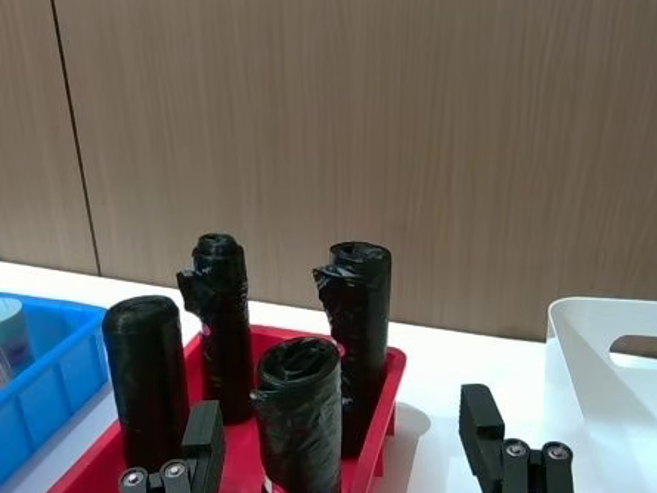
> From where the camera stands, is the point at (x=9, y=118) or the point at (x=374, y=65) closer?
the point at (x=374, y=65)
> The point at (x=594, y=192) — depth?
approximately 21.2 inches
> Tell me which of the point at (x=55, y=34) and the point at (x=95, y=267) sits nearer to the lens.
the point at (x=55, y=34)
> What's the distance to the point at (x=517, y=241) from the camera position?
approximately 22.9 inches
> Straight-line distance, the point at (x=95, y=267) to the point at (x=517, y=241)?
approximately 21.0 inches
